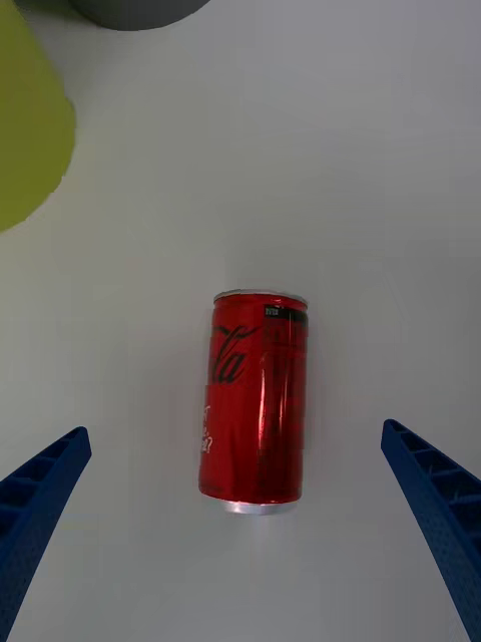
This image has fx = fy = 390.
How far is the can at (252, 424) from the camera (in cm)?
18.3
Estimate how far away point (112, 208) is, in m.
0.277
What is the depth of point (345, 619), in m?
0.202
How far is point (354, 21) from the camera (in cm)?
27.7
